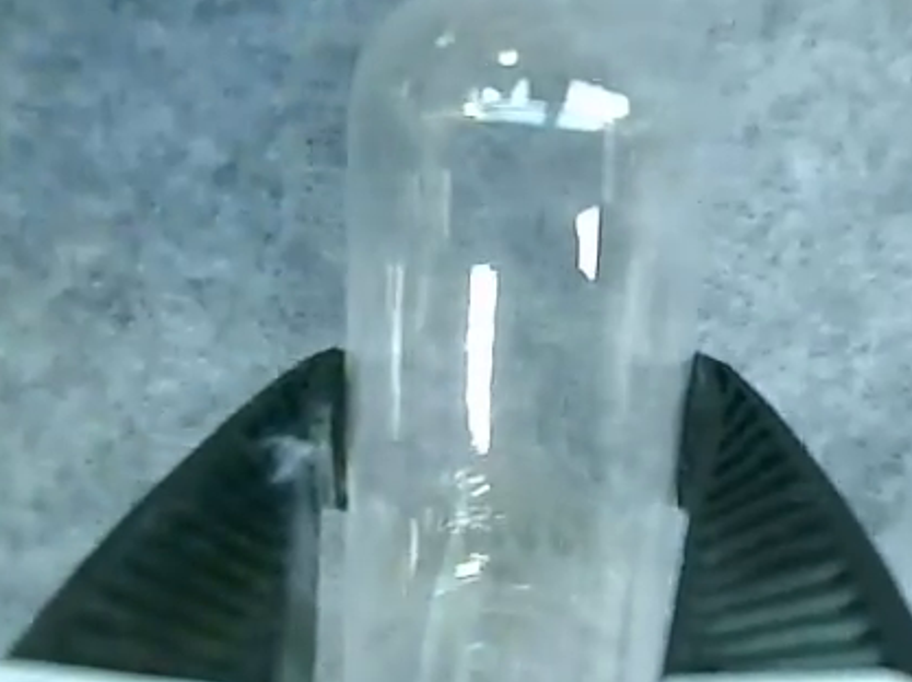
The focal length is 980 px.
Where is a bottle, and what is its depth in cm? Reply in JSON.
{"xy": [519, 289], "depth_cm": 12.8}
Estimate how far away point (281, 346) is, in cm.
13.9
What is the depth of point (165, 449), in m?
0.144
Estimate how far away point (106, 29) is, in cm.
12.4
